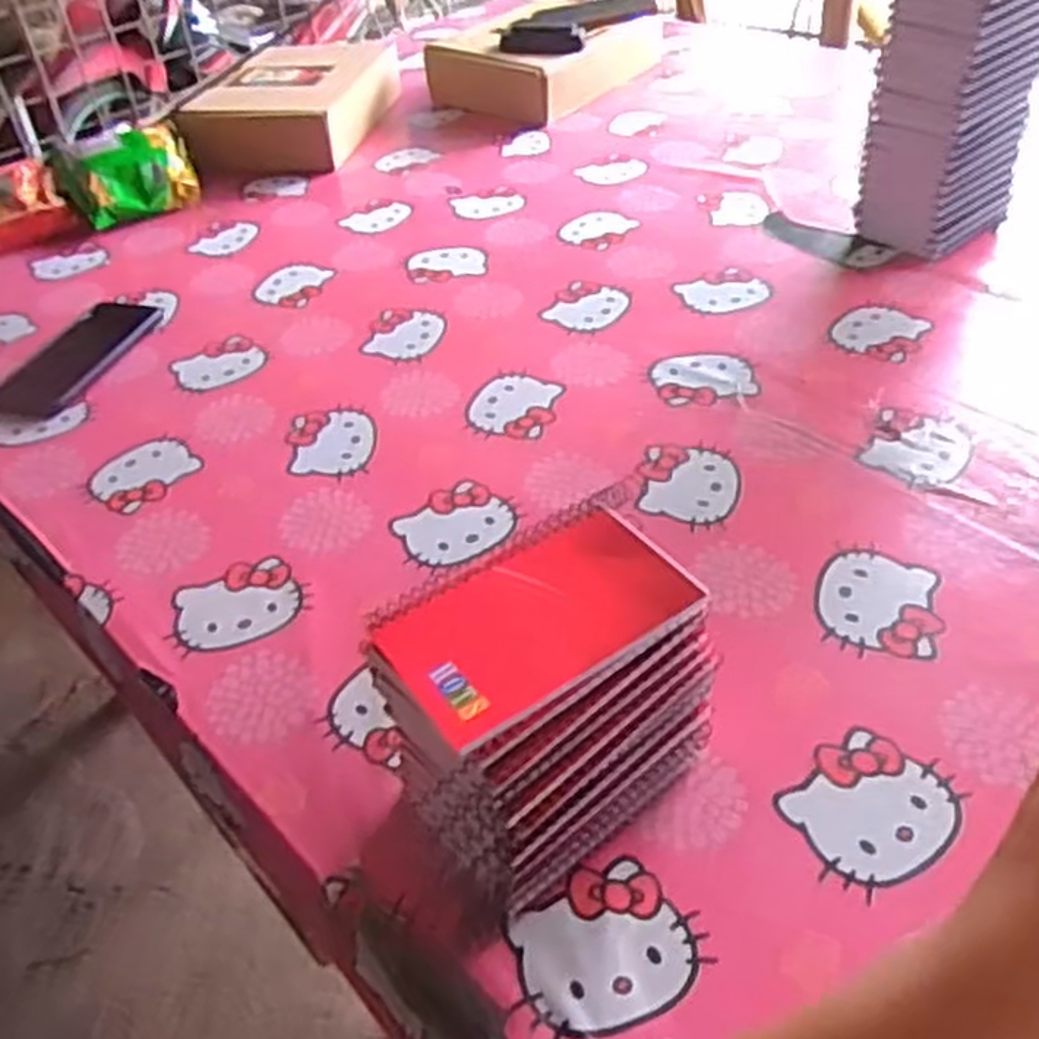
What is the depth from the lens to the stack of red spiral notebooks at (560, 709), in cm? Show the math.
Edge pixels: (400, 780), (709, 604)
True span parallel to the image plane ≈ 16.9 cm
Span in the image = √((709 - 400)² + (780 - 604)²) = 356 px
Focal length ≈ 990 px
Distance = focal length · true span / span in the image = 990 · 16.9 / 356 = 47.0 cm
